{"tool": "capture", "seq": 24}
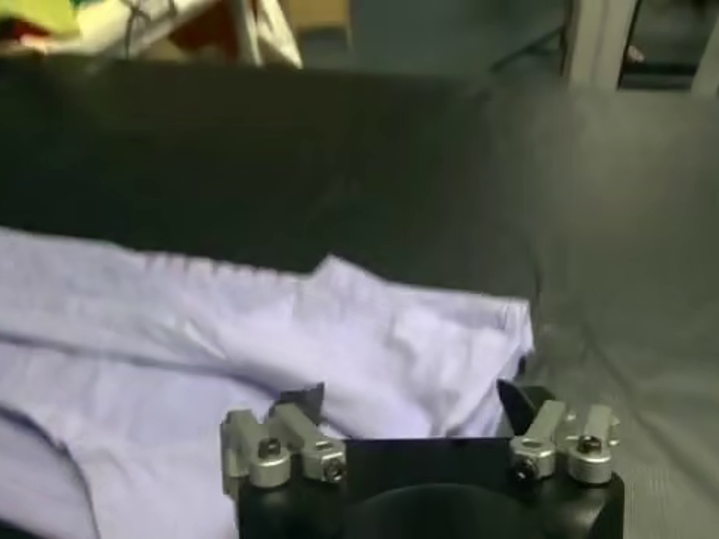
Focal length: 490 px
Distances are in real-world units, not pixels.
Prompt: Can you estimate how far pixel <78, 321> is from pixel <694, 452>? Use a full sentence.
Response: Pixel <694, 452> and pixel <78, 321> are 46.2 centimetres apart.

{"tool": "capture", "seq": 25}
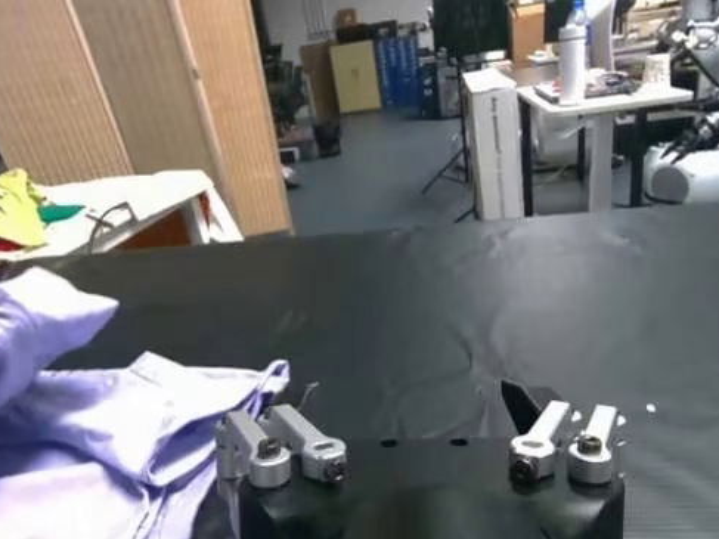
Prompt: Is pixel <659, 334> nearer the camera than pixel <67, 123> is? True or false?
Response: True

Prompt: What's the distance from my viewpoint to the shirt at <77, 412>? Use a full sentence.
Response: Relative to the camera, the shirt at <77, 412> sits at a depth of 35.5 centimetres.

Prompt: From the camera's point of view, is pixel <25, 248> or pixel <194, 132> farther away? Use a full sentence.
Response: Checking pixel <194, 132> against pixel <25, 248>, the farther from the camera turns out to be pixel <194, 132>.

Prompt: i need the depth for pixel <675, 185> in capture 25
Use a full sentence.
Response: Pixel <675, 185> in capture 25 appears at a camera distance of 247.0 centimetres.

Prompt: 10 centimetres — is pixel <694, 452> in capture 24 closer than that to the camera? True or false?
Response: False

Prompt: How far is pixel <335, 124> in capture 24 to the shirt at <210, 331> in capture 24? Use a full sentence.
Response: The distance separating pixel <335, 124> in capture 24 and the shirt at <210, 331> in capture 24 is roughly 35.6 centimetres.

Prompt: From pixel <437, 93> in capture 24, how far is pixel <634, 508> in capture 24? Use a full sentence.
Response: The real-world distance between pixel <437, 93> in capture 24 and pixel <634, 508> in capture 24 is approximately 55.5 centimetres.

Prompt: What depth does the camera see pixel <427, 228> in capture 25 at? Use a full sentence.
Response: Pixel <427, 228> in capture 25 has a depth from the camera of 67.4 centimetres.

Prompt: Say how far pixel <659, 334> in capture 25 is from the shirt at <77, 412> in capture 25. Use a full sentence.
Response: Going straight from pixel <659, 334> in capture 25 to the shirt at <77, 412> in capture 25 covers 44.8 centimetres.

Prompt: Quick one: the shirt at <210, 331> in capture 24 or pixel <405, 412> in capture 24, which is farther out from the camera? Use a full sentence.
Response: Between pixel <405, 412> in capture 24 and the shirt at <210, 331> in capture 24, the one lying at greater depth is the shirt at <210, 331> in capture 24.

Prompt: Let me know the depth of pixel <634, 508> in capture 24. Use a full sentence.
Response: In camera coordinates, pixel <634, 508> in capture 24 has a depth of 26.1 centimetres.

